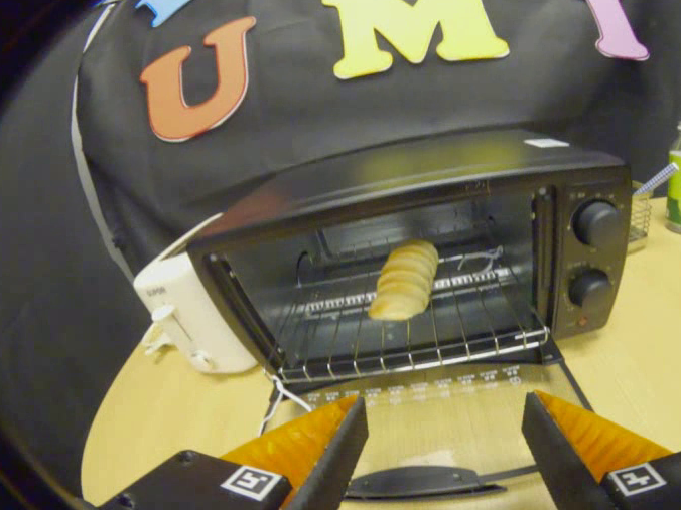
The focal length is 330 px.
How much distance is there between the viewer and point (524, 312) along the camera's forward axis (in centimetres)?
24.8

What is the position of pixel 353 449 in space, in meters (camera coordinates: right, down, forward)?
(-0.001, 0.092, 0.116)

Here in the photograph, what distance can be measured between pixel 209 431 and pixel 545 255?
1.216 feet

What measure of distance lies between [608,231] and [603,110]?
573mm

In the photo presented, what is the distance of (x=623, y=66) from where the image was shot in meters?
0.403

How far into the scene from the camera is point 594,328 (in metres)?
0.220

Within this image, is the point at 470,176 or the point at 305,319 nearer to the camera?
the point at 470,176

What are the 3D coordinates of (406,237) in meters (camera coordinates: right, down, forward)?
(0.087, -0.027, 0.436)

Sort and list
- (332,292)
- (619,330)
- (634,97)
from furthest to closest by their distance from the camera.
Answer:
1. (634,97)
2. (332,292)
3. (619,330)

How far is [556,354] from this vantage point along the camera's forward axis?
19.7 centimetres

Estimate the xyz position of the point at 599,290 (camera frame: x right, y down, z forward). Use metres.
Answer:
(0.188, 0.027, 0.186)

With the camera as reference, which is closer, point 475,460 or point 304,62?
point 475,460

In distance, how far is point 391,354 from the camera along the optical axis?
262 millimetres

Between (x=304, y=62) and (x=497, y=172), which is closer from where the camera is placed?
(x=497, y=172)

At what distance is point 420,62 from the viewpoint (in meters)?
0.522

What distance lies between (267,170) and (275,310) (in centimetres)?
42.5

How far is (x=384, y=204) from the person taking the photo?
0.198 metres

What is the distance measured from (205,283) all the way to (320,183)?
0.427 ft

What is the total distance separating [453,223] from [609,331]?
25.3cm

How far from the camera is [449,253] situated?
1.182 ft

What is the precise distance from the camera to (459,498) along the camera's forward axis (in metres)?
0.153

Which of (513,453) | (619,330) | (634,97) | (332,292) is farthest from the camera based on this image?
(634,97)

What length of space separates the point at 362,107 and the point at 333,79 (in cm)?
9.2
